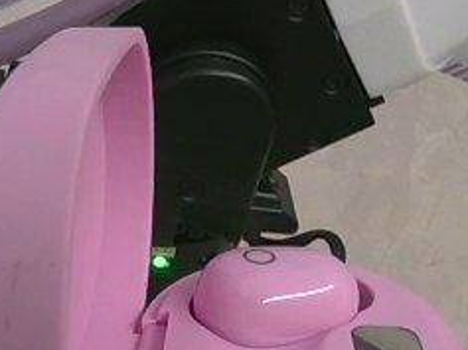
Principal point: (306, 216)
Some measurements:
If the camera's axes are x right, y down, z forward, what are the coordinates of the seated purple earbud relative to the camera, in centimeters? (-0.5, 1.0, 9.4)
